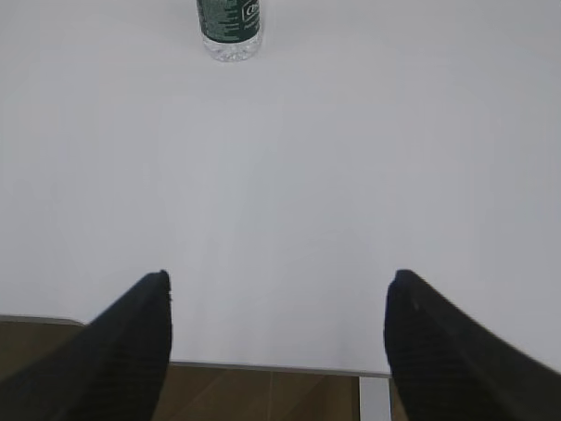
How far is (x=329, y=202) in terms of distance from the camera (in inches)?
14.68

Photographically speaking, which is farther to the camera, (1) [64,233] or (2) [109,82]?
(2) [109,82]

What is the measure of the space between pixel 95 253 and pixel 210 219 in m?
0.089

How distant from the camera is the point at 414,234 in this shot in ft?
1.179

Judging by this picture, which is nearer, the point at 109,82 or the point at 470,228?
the point at 470,228

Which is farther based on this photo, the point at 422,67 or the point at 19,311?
the point at 422,67

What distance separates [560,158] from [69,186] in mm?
419

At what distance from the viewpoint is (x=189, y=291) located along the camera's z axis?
1.098 feet

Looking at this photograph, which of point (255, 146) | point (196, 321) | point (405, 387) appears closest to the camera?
point (405, 387)

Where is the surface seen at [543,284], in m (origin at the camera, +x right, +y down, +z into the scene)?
(0.193, 0.054, 0.340)

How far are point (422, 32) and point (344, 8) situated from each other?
0.291 ft

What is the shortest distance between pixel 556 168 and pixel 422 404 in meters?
0.369

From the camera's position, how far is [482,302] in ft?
1.093

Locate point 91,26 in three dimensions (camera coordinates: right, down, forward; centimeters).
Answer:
(-20.0, -19.5, 47.8)

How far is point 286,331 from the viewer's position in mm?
321

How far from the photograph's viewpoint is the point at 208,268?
34.4 cm

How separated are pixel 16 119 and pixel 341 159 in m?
0.297

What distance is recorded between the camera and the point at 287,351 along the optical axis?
31.5 cm

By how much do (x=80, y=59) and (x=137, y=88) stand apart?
0.074 metres

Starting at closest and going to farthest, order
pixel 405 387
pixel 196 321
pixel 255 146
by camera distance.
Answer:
1. pixel 405 387
2. pixel 196 321
3. pixel 255 146

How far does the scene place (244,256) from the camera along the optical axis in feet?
1.143

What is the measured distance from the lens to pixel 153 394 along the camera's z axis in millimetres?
100

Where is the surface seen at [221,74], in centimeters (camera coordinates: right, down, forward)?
(-5.9, -13.5, 44.7)
